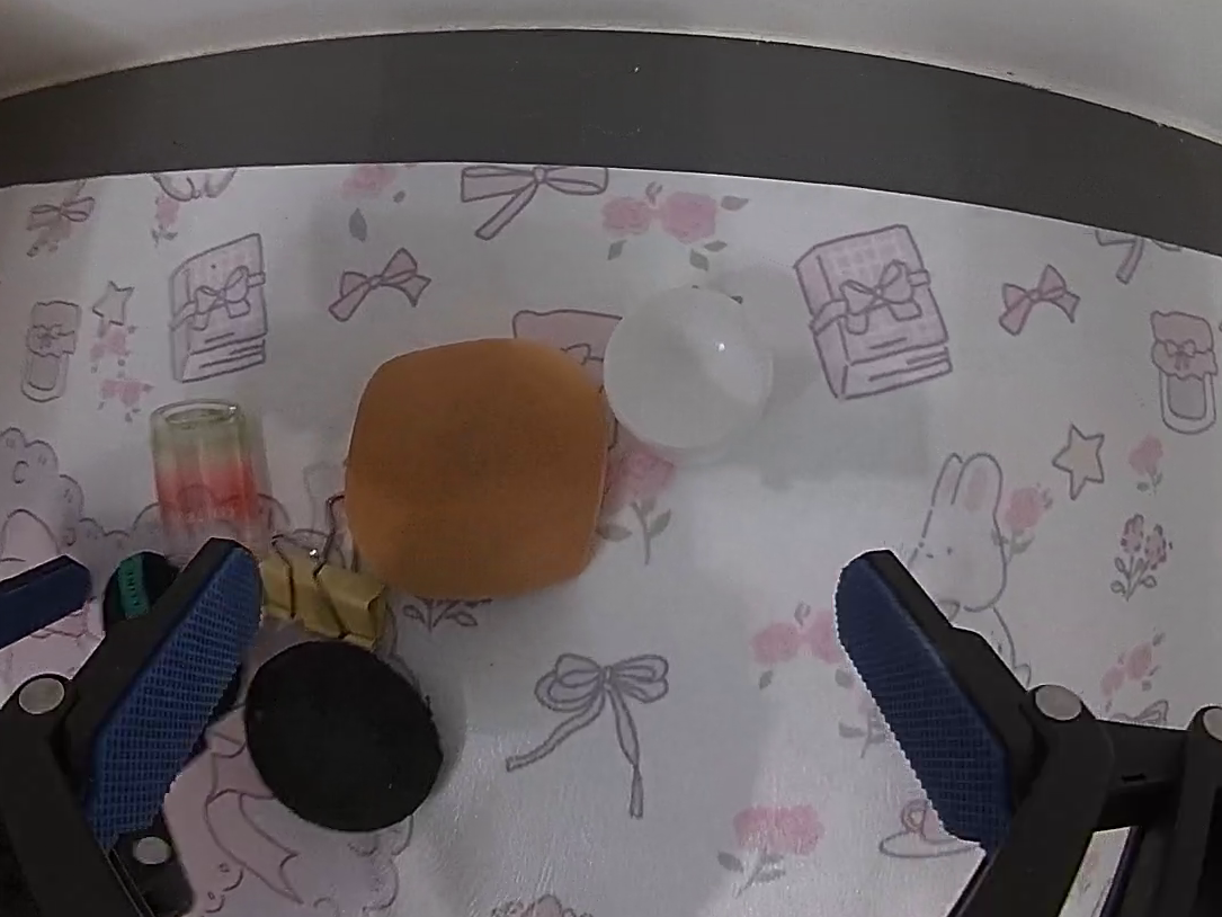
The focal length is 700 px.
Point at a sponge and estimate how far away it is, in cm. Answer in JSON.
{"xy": [476, 474], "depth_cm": 15.6}
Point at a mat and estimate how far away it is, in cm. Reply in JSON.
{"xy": [769, 767], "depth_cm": 14.4}
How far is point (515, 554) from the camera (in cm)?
15.4
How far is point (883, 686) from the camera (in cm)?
8.9
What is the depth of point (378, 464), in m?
0.160
